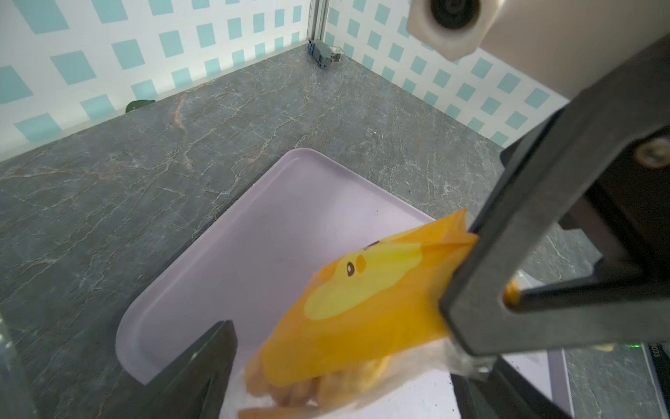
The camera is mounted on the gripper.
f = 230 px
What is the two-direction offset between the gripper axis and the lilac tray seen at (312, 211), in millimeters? 30 millimeters left and 49 millimeters down.
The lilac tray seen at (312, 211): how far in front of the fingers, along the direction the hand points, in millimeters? About 186 millimeters.
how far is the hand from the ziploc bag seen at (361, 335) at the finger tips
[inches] About 0.8 inches.
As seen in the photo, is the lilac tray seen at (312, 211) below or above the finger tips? Above.
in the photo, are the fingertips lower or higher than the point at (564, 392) Higher.
